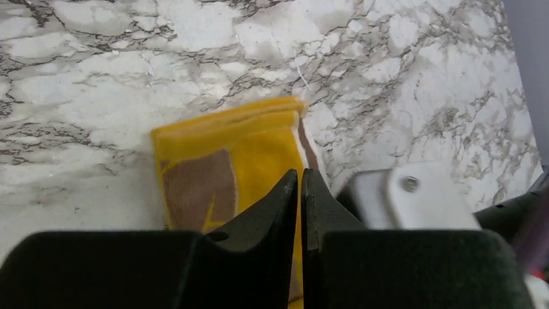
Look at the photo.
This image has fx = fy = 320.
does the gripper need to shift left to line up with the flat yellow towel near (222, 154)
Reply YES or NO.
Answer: YES
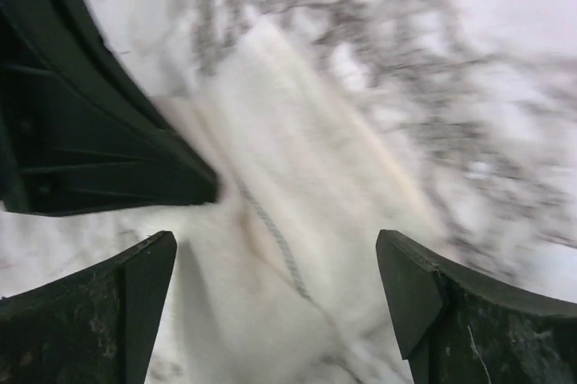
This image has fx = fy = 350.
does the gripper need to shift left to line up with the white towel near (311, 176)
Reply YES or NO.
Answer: NO
